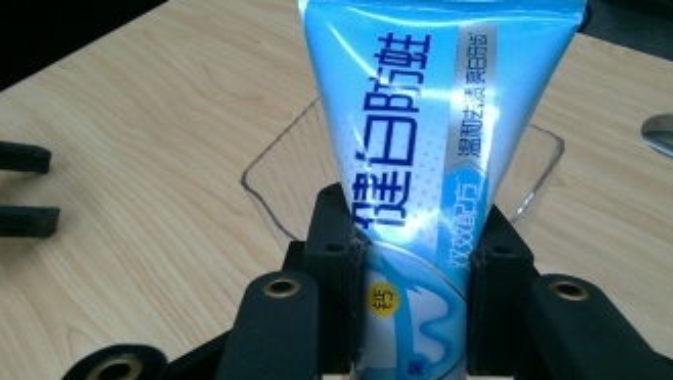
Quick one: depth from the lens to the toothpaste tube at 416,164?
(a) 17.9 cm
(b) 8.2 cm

(b)

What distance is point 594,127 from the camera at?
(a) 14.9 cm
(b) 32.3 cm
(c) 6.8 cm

(b)

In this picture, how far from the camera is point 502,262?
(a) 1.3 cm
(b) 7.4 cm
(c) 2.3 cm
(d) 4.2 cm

(b)

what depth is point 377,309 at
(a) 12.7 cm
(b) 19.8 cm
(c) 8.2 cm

(c)

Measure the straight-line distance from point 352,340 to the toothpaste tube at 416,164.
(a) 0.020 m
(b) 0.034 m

(b)

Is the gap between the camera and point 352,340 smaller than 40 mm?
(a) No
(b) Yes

(a)

